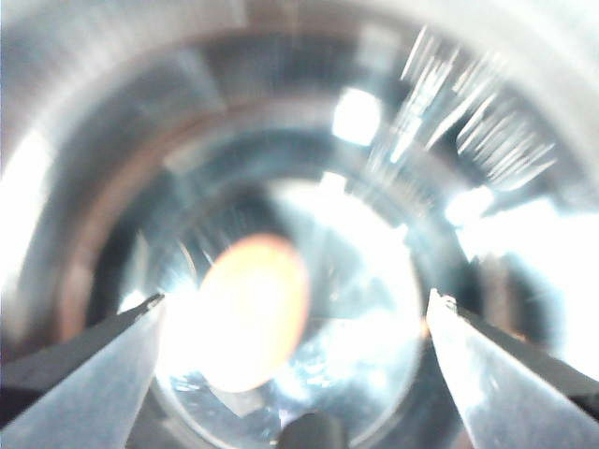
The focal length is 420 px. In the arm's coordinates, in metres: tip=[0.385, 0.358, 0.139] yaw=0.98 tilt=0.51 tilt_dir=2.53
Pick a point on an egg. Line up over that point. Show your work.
Egg: at (251, 313)
Where the gripper would land: (304, 306)
Offset right in the image ≈ -0.027 m
Offset up in the image ≈ -0.005 m
Image right, in the arm's axes = (cos(yaw), sin(yaw)) = (cos(0.98), sin(0.98)) = (0.557, 0.830)
Image up, in the arm's axes = (-sin(yaw), cos(yaw)) = (-0.830, 0.557)
Move = offset right × image right + offset up × image up = -0.027 × (0.557, 0.830) + (-0.005) × (-0.830, 0.557) = (-0.011, -0.025) m
Target = tip + move = (0.385, 0.358) + (-0.011, -0.025) = (0.374, 0.333) m
Length of the move = √((-0.011)² + (-0.025)²) = 0.027 m
Lined up already (within 0.02 m)? 0.027 ≥ 0.02, so no
